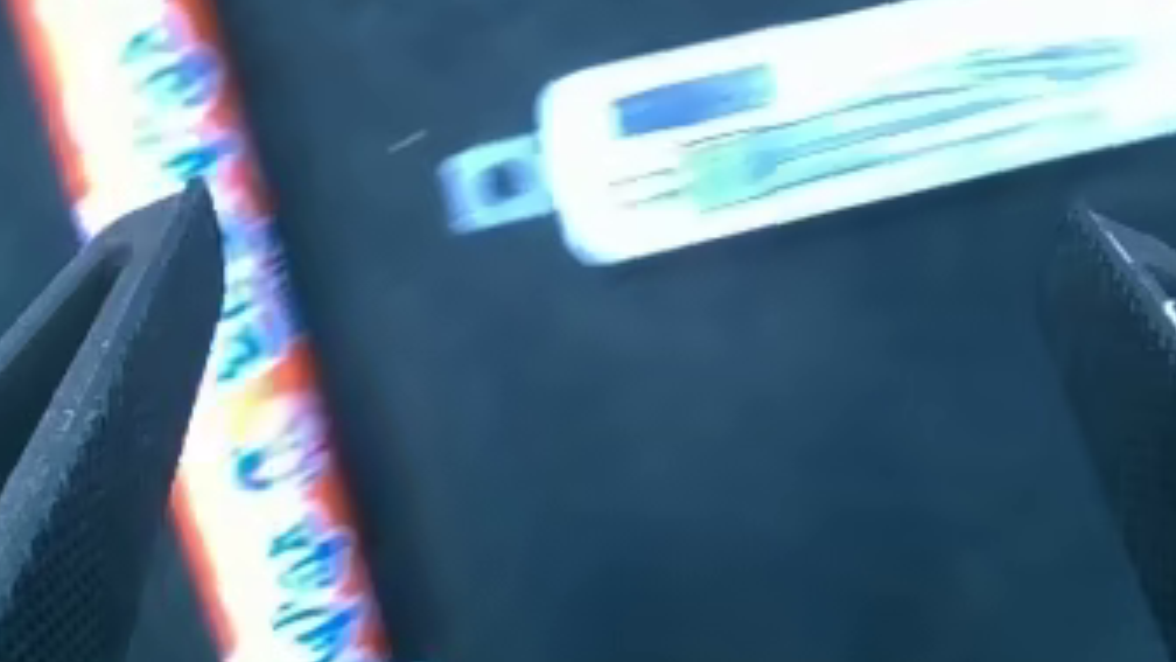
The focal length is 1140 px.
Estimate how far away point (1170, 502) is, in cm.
10.1
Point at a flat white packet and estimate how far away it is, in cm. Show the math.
Location: (869, 96)
Edges: (864, 8), (908, 195)
Apparent size = √((908 − 864)² + (195 − 8)²) = 192 px
True size ≈ 3.7 cm
Distance = focal length × true size ÷ apparent size = 1140 × 3.7 ÷ 192 = 22.0 cm
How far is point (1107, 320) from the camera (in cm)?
11.2
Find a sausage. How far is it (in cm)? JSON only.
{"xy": [260, 415], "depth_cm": 20.3}
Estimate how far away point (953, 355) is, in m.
0.24
